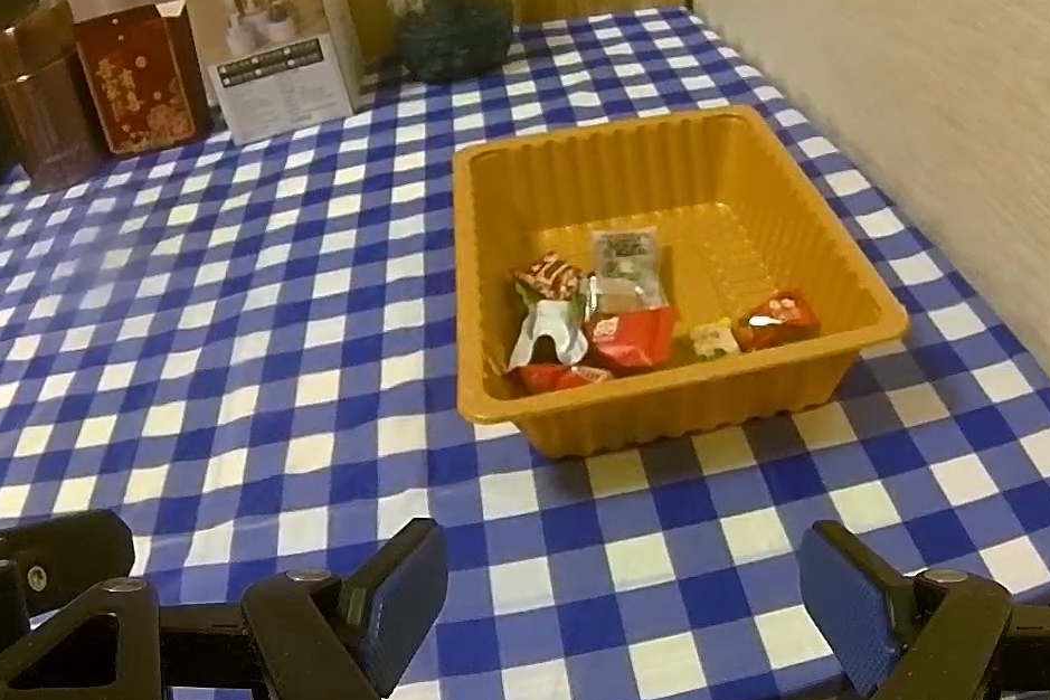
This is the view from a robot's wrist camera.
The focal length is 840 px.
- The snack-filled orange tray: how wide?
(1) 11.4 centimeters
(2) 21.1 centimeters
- (2)
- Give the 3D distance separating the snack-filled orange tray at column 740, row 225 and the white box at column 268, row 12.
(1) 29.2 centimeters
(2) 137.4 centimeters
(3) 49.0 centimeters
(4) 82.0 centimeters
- (3)
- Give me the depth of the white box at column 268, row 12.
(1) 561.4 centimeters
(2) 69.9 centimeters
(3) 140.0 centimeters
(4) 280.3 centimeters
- (2)
